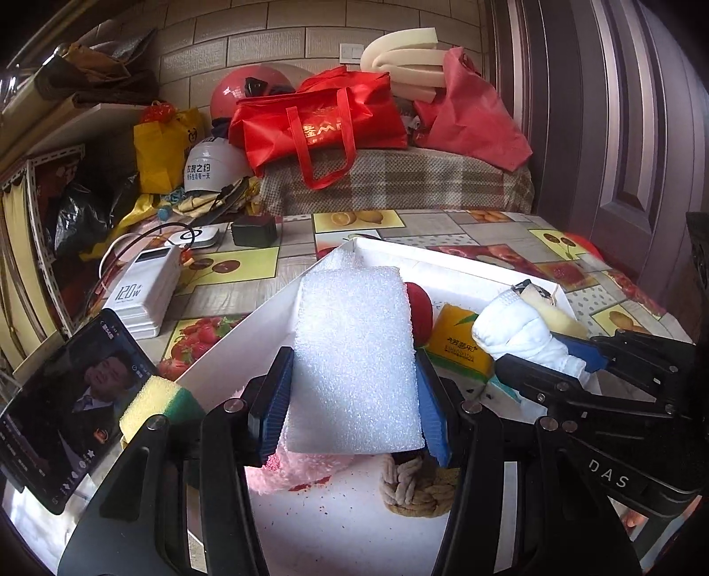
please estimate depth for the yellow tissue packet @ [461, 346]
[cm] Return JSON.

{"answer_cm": 17.8}

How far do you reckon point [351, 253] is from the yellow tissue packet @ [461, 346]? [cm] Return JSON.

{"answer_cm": 17.2}

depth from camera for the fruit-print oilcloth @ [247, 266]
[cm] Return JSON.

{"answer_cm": 34.9}

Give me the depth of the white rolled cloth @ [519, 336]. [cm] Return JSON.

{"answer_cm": 13.4}

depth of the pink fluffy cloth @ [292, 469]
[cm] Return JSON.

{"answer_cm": 9.9}

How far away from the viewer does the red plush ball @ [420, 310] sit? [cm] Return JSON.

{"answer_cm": 17.6}

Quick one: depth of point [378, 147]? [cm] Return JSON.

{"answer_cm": 58.5}

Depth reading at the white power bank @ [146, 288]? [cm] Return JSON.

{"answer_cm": 22.2}

